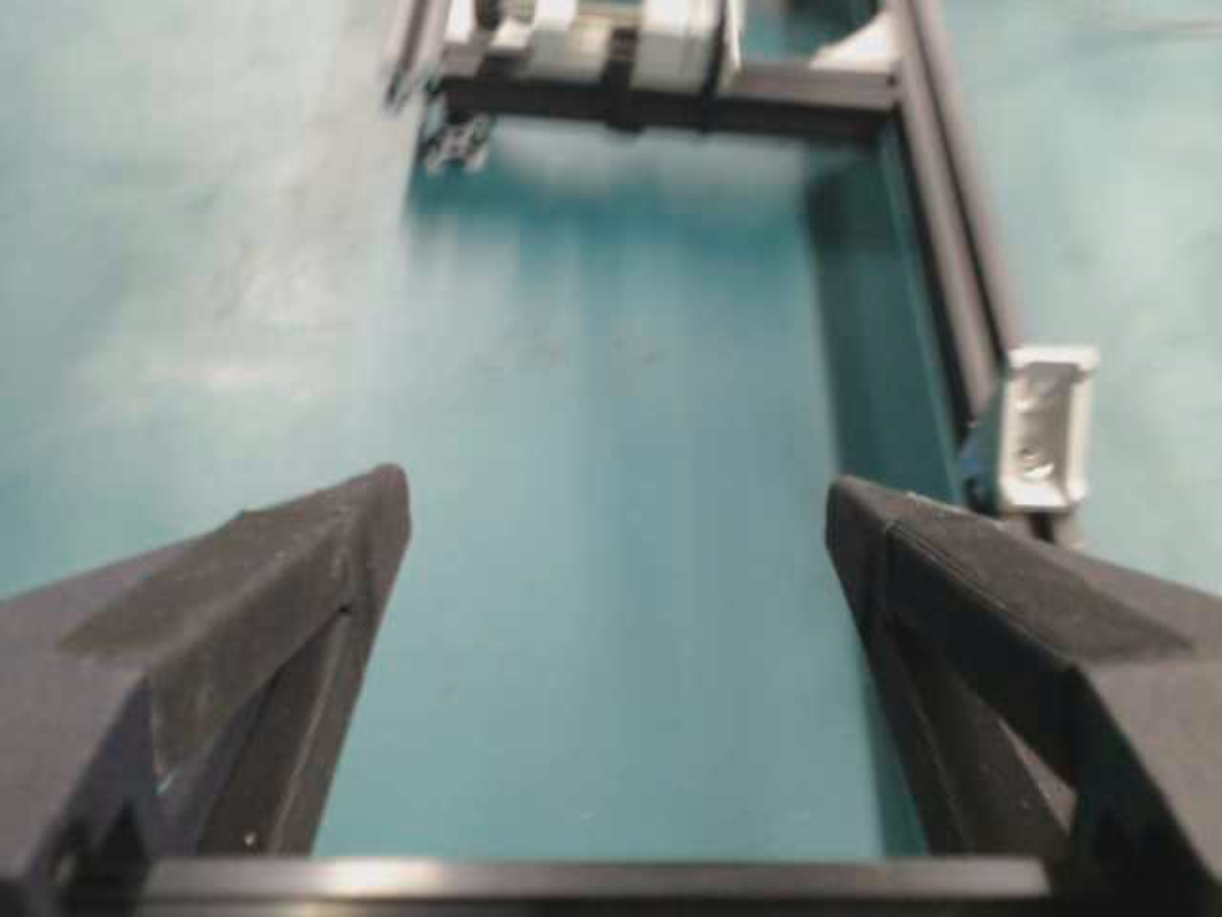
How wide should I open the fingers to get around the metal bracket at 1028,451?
2.6 cm.
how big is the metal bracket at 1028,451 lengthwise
3.8 cm.
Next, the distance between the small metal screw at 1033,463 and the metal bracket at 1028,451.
0.3 cm.
